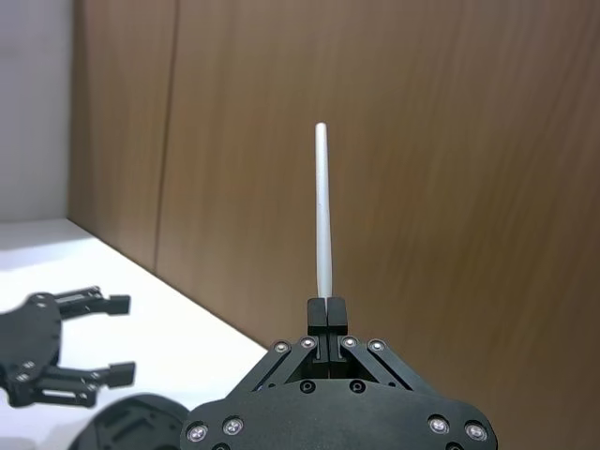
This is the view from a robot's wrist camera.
**What depth does the camera see point (223, 345) at?
A) 0.36 meters B) 0.51 meters C) 0.75 meters D) 0.24 meters**
B) 0.51 meters

**What depth does the camera see point (202, 262) at?
A) 0.59 meters B) 0.31 meters**
A) 0.59 meters

**What depth does the camera see point (441, 327) at?
A) 0.81 meters B) 1.20 meters C) 0.55 meters D) 0.37 meters**
D) 0.37 meters

